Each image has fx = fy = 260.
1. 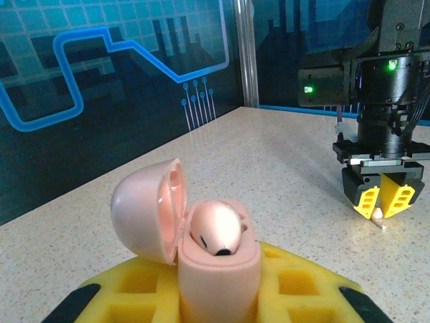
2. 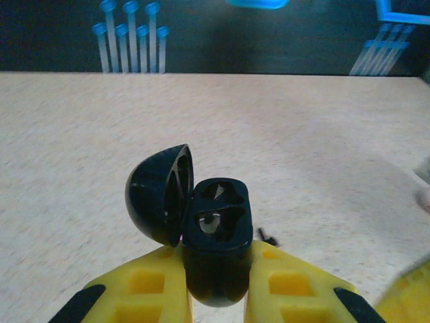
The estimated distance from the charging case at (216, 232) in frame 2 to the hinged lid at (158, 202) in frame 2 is 2.2 centimeters.
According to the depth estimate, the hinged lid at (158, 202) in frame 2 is 6.9 centimeters from the camera.
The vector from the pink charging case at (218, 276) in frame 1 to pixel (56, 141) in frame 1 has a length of 56.3 centimeters.
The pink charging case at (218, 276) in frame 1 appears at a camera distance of 5.4 centimeters.
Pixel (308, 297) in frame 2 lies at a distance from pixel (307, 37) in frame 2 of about 63.6 centimeters.
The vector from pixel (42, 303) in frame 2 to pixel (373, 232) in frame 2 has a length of 41.3 centimeters.
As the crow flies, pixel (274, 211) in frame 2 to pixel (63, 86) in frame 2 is 42.8 centimeters.
